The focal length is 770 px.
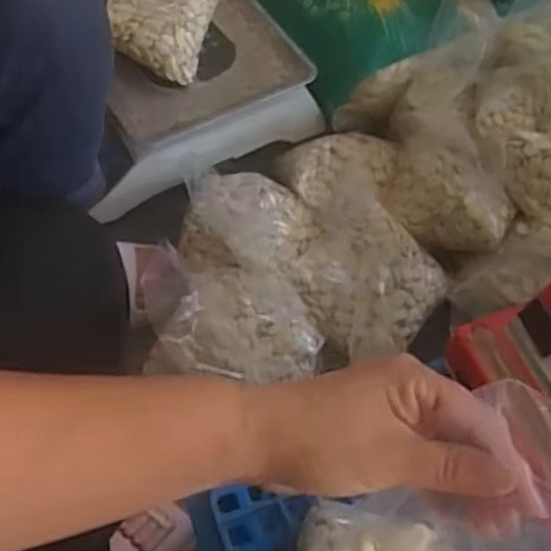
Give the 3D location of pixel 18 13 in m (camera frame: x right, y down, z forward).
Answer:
(-0.172, -0.176, 0.510)

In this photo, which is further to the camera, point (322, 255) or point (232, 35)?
point (232, 35)

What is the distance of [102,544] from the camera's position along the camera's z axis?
0.63 m

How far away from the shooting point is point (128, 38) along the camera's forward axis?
2.908 ft

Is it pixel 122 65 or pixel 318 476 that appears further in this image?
pixel 122 65

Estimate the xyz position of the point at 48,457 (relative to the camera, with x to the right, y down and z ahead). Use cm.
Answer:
(-9.3, 7.5, 32.5)

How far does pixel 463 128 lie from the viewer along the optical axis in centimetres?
91.3

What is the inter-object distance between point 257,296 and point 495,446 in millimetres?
514

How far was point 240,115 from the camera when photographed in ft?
2.92

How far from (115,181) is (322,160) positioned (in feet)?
0.81

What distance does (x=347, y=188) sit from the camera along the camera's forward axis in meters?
0.88

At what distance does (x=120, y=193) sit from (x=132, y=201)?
0.073 ft

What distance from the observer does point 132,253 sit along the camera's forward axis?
88.8 centimetres

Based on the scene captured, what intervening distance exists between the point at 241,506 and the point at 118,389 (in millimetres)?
163

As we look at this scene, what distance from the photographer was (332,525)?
43.0cm

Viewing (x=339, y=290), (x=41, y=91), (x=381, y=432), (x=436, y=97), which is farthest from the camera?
(x=436, y=97)

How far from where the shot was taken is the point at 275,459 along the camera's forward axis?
33.9 cm

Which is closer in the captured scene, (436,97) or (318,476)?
(318,476)

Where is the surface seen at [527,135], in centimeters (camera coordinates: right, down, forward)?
(28.0, -15.6, 85.2)

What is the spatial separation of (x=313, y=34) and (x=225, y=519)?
687 mm

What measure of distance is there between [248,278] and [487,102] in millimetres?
342

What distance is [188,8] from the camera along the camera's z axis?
2.915ft

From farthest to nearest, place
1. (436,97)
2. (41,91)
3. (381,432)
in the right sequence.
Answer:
(436,97)
(41,91)
(381,432)
